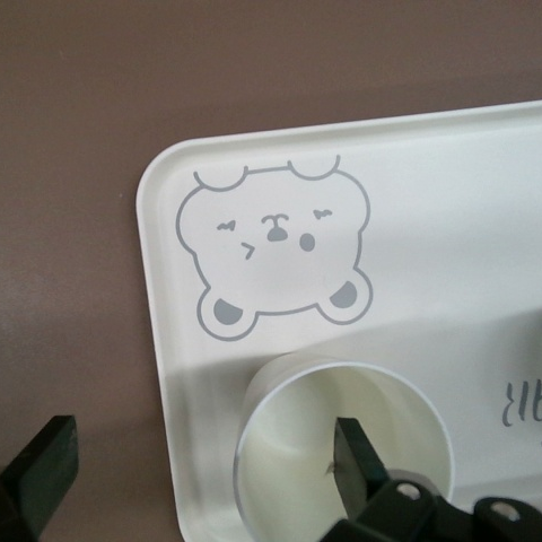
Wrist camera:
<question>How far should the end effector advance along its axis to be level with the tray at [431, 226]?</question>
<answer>8.0 cm</answer>
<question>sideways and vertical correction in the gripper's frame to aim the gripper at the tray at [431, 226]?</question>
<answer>right 11.8 cm, then up 8.2 cm</answer>
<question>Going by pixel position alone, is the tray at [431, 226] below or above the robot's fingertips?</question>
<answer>above</answer>
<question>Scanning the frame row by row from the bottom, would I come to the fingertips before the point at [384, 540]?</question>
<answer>no</answer>
